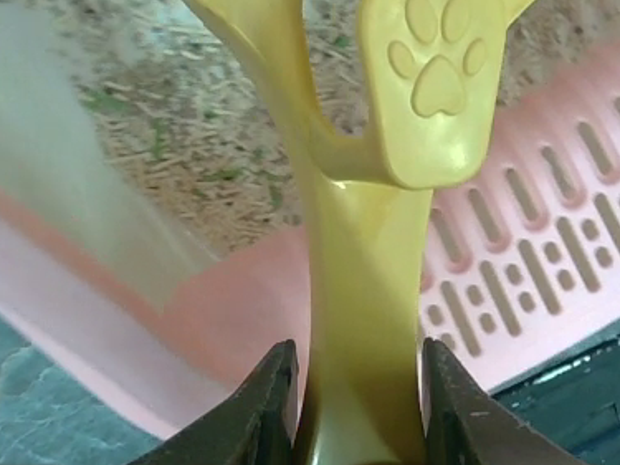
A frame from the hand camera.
(1) Using depth, how far is pixel x=25, y=4 from pixel x=214, y=108 in centimeters?
Solution: approx 6.7 centimetres
(2) From this vantage point, how far off is pixel x=331, y=45 in centimeters?
Solution: Pixel x=331, y=45 sits about 24.0 centimetres away.
(3) I need to know which is nearer the camera, pixel x=448, y=0 or pixel x=214, y=108.
Solution: Pixel x=448, y=0 is the nearer one.
(4) Is it more than 20 centimetres from the camera to pixel x=357, y=349? (yes/no)
Solution: No
(5) Depth estimate for pixel x=566, y=369, please. In centimeters, please.
Solution: Its depth is about 31.8 centimetres.
